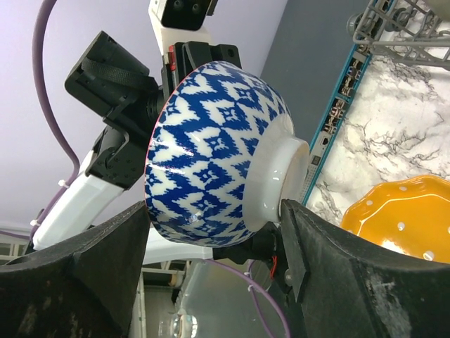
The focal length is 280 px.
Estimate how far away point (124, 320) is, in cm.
10.9
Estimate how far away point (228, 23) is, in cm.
64.2
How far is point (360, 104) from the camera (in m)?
0.444
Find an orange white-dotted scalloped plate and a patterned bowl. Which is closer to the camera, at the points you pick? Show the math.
Orange white-dotted scalloped plate: pixel (402, 216), depth ~ 29.4 cm
Patterned bowl: pixel (226, 155), depth ~ 12.4 cm
Comparison: 12.4 < 29.4
Answer: patterned bowl
